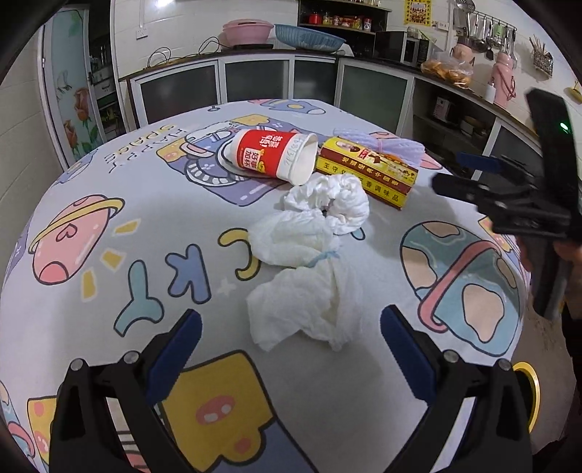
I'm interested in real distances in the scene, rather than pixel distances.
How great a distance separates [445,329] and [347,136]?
271 millimetres

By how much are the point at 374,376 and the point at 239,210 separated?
7.32 inches

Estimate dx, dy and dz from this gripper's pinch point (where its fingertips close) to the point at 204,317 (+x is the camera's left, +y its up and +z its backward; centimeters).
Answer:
(6.0, -1.4, -1.2)

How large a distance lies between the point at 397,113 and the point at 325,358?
1.449 metres

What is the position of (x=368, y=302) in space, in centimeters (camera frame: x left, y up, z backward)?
(-5.7, -4.1, -15.4)

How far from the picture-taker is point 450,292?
16.0cm

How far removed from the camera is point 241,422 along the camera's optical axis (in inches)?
3.86

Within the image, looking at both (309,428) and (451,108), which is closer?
(309,428)

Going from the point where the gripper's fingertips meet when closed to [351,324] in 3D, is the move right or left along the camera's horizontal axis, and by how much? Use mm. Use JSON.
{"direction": "right", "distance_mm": 36}

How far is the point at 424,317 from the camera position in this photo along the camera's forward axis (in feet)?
0.475

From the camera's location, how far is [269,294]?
0.419 ft

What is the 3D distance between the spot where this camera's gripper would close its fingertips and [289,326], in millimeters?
13

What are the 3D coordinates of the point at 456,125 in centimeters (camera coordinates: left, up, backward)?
(-109.5, 80.5, -100.7)

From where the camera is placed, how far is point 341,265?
13.7 centimetres

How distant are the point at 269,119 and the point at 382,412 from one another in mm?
494

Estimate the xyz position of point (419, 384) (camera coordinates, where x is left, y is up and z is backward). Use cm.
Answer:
(-5.0, -5.3, -6.4)

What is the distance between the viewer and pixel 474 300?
0.499 feet

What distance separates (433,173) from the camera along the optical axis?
0.314 m

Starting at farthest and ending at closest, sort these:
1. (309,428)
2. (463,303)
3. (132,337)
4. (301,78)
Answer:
(301,78) > (463,303) > (132,337) > (309,428)

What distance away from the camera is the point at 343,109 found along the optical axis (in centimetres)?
141.9

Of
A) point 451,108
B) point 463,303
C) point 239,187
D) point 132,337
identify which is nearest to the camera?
point 132,337

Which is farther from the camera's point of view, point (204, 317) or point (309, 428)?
point (204, 317)

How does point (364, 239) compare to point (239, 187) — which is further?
point (239, 187)

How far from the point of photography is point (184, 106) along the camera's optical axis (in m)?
0.971

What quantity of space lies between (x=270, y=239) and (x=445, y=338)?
15.5cm

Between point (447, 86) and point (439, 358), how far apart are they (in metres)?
1.330

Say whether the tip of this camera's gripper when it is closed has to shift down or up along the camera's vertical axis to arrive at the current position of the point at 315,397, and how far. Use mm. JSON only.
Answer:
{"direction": "down", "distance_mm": 54}
